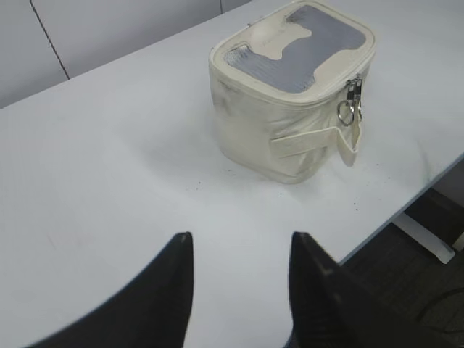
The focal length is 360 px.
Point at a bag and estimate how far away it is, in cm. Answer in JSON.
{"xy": [269, 130], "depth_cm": 39.5}
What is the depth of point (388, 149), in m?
0.482
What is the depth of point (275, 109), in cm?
36.9
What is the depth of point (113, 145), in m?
0.543
